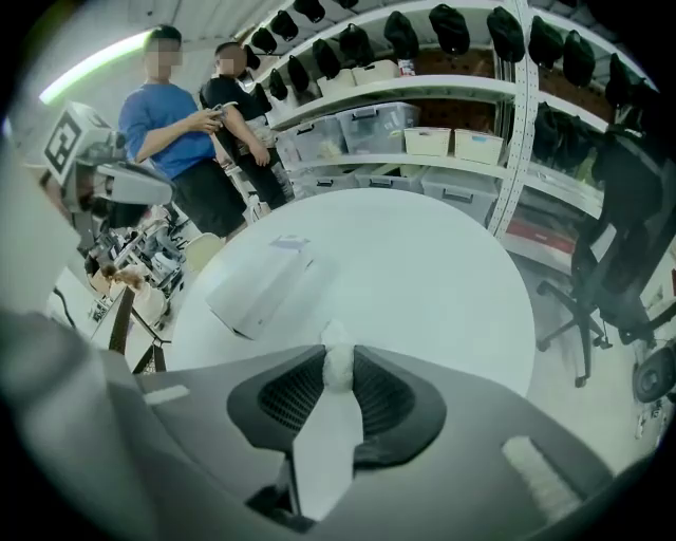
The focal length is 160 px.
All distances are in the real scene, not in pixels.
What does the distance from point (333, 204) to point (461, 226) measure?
24.3cm

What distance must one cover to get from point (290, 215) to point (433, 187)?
84.0cm

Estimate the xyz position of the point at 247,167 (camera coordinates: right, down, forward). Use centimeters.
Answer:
(-57.4, -63.5, 82.9)

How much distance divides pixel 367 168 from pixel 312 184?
49.1 cm

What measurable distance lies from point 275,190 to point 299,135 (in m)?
0.524

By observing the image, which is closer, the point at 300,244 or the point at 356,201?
the point at 300,244

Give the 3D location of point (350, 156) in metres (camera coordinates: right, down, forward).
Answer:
(0.080, -0.768, 0.970)

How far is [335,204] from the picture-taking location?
32.4 cm

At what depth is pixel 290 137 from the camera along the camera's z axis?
106.6 cm

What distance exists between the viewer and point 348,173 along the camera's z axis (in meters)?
1.101

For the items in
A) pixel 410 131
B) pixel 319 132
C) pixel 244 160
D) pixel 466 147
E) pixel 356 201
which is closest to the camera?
pixel 356 201

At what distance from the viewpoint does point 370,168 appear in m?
1.125

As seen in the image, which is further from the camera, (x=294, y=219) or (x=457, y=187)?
(x=457, y=187)

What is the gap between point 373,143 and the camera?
2.723 feet

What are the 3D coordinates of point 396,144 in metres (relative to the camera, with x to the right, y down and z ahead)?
(0.339, -0.724, 0.765)

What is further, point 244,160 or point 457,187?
point 244,160

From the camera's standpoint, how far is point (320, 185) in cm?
124.5

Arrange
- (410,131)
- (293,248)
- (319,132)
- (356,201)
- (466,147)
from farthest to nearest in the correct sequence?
(319,132)
(410,131)
(466,147)
(356,201)
(293,248)

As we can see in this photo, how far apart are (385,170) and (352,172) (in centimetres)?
25.1

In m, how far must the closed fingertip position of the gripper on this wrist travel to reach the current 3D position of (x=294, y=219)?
0.281

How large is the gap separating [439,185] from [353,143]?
0.615 metres

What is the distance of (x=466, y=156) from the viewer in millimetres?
585

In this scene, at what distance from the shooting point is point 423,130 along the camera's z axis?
619mm

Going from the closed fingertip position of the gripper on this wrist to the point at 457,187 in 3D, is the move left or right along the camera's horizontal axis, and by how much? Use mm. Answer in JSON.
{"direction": "right", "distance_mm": 641}

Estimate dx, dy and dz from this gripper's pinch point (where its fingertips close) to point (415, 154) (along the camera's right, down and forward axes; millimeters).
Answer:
(445, -698, 637)

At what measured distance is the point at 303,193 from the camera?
1.589 m
